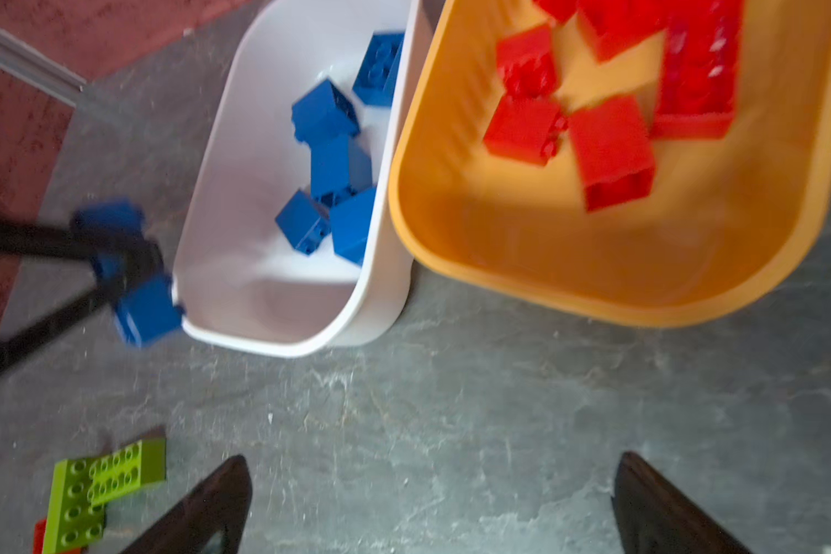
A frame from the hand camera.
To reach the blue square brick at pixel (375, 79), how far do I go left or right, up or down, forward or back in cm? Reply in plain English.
To get to the blue square brick at pixel (375, 79): 3.4 centimetres to the left, 7.9 centimetres up and 24.2 centimetres forward.
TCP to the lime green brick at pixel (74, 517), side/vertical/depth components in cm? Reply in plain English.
28.3 centimetres to the left, 21.7 centimetres down and 12.5 centimetres forward in the hand's frame.
